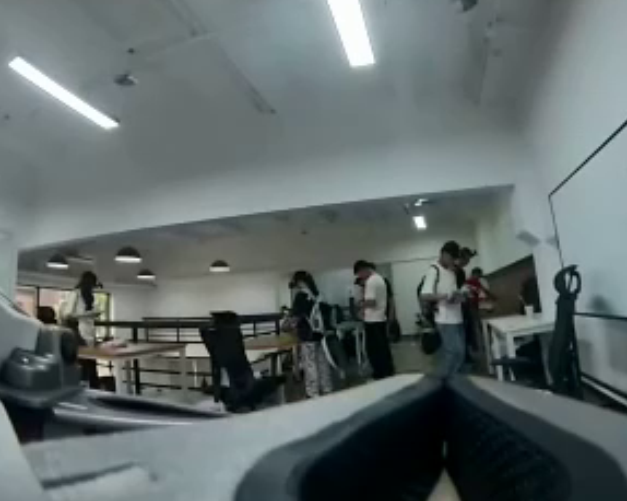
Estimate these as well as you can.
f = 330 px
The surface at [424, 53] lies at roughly 2.6m from the camera.
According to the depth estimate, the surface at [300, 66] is 3.1m from the camera.
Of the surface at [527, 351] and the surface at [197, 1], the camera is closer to the surface at [197, 1].
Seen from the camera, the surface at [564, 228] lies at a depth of 1.8m.
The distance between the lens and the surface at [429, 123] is 3.3m.
